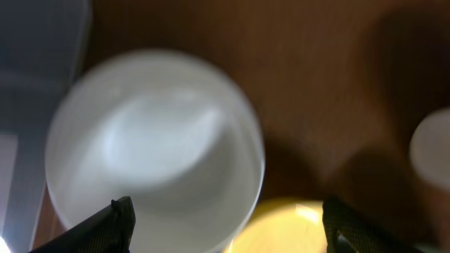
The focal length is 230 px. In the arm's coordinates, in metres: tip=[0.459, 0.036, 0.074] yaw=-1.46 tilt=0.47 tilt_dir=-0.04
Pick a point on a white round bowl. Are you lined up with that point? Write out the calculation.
White round bowl: pixel (155, 141)
Where the gripper would land: (215, 174)
Gap right in the picture ≈ -0.045 m
Gap up in the picture ≈ 0.025 m
Picture right, in the arm's axes = (cos(yaw), sin(yaw)) = (cos(-1.46), sin(-1.46)) = (0.111, -0.994)
Picture up, in the arm's axes = (-sin(yaw), cos(yaw)) = (0.994, 0.111)
Move = gap right · picture right + gap up · picture up = -0.045 · (0.111, -0.994) + 0.025 · (0.994, 0.111) = (0.020, 0.048) m
Target = tip + move = (0.459, 0.036) + (0.020, 0.048) = (0.479, 0.084) m
Length of the move = √(0.020² + 0.048²) = 0.052 m
Lined up (within 0.02 m)? 0.052 ≥ 0.02, so no
